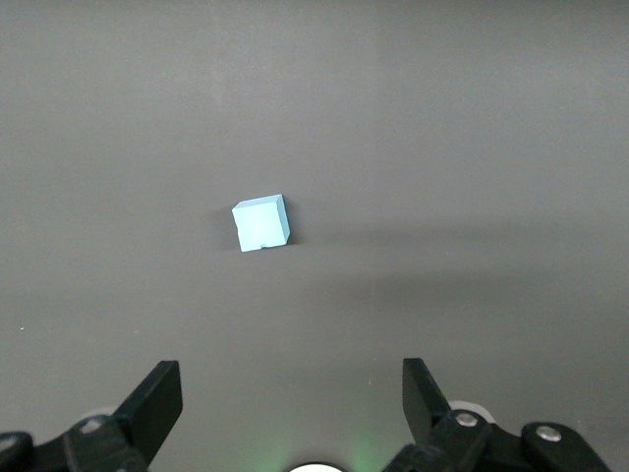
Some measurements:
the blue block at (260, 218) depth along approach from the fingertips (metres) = 0.347
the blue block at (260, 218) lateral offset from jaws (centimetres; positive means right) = -6.5
